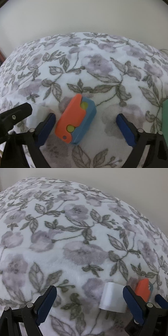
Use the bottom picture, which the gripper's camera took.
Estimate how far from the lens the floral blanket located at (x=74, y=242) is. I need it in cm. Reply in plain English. Judging by eye, the floral blanket located at (x=74, y=242) is 17.1 cm from the camera.
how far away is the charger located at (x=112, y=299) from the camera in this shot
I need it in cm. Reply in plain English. The charger located at (x=112, y=299) sits 11.2 cm from the camera.
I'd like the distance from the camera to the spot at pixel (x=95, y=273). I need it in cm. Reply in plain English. Along the camera's viewing axis, the spot at pixel (x=95, y=273) is 15.1 cm out.
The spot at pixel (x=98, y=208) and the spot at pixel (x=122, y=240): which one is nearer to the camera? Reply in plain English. Looking at the spot at pixel (x=98, y=208) and the spot at pixel (x=122, y=240), what sits nearer the lens is the spot at pixel (x=122, y=240).
